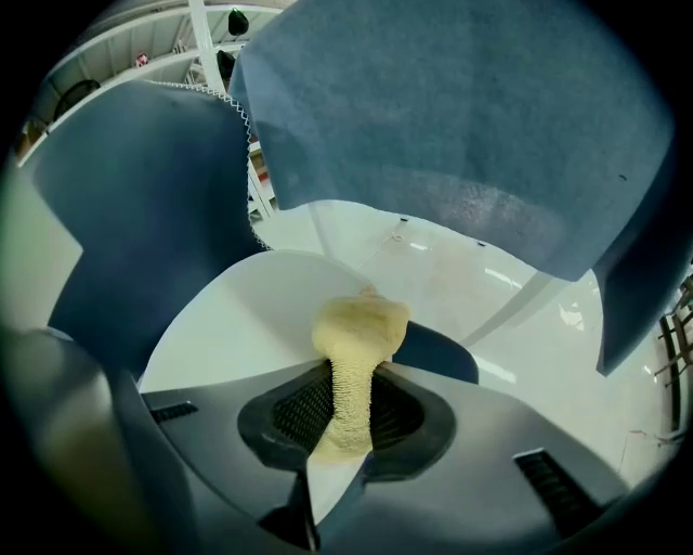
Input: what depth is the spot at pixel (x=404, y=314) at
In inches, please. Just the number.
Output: 5.0
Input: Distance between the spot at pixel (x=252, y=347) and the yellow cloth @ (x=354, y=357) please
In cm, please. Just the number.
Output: 11.6
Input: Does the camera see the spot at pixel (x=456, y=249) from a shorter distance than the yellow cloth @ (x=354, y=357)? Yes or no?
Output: no
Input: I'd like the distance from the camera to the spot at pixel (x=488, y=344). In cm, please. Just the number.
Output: 48.0
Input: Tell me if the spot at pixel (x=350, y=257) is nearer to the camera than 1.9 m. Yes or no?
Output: yes
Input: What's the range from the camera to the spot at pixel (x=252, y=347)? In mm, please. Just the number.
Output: 145
